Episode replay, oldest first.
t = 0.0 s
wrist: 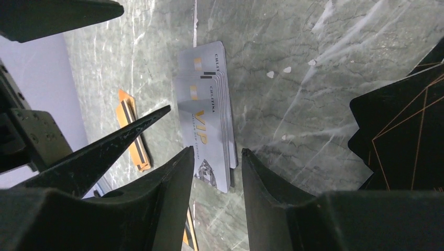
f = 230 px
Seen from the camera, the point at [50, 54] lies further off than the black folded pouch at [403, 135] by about 45.1 cm.
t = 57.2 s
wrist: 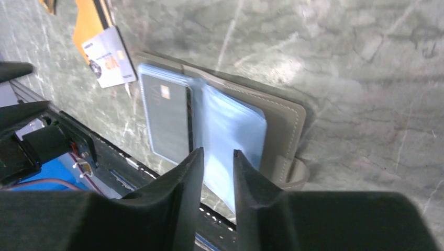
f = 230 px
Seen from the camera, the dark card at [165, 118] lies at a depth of 20.2 cm.
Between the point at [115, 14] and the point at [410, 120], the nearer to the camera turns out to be the point at [410, 120].
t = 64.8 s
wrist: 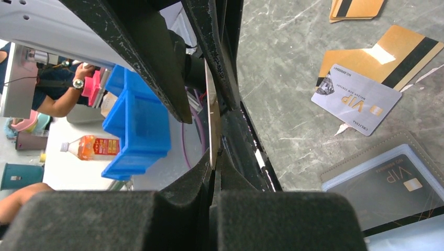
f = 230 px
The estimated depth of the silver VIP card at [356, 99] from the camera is 25.9 cm.
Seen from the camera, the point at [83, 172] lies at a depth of 232.5 cm.
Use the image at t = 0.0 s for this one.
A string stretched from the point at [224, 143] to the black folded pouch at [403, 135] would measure 10.6 cm.
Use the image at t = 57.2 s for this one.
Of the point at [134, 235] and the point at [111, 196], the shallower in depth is the point at [134, 235].
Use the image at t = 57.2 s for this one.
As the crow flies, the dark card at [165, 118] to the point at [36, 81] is 41.0 cm.
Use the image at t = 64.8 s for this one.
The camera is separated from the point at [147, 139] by 53.3 cm.
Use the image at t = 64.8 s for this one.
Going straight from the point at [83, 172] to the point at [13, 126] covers 92.7 cm.
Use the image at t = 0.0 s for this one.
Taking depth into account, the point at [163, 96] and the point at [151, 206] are 16.9 cm apart.
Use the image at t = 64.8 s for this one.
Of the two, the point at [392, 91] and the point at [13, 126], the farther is the point at [13, 126].
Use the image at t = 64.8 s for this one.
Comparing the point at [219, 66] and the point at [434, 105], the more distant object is the point at [434, 105].
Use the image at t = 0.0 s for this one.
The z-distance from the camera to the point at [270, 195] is 7.3 cm.
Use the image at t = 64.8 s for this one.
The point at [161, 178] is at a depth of 58.5 cm.
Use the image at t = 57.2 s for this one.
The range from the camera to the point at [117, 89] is 26.5 cm.
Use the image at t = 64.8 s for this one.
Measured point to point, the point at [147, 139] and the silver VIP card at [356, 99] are 43.6 cm apart.
